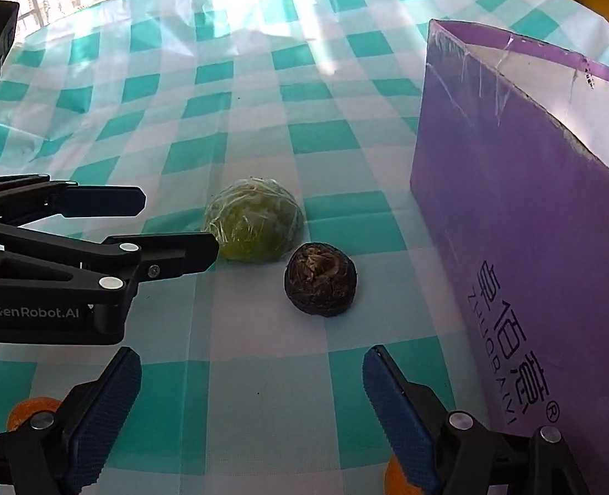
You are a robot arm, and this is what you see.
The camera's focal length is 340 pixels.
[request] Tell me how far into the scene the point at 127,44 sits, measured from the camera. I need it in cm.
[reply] 43
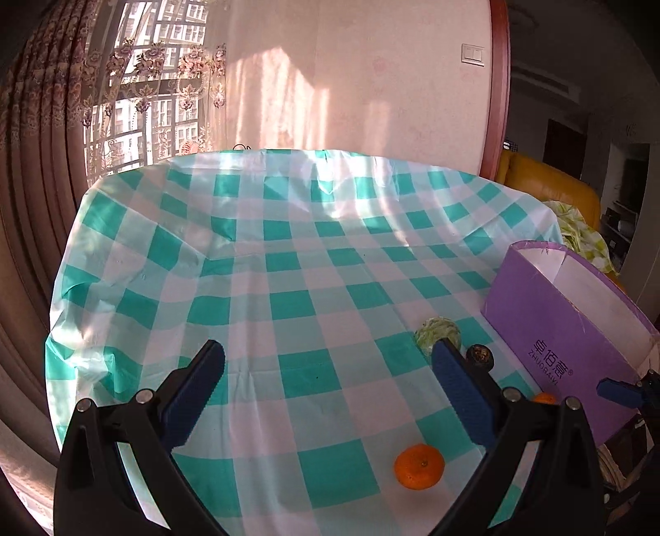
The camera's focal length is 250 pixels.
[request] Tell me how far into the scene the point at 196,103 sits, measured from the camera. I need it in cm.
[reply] 92
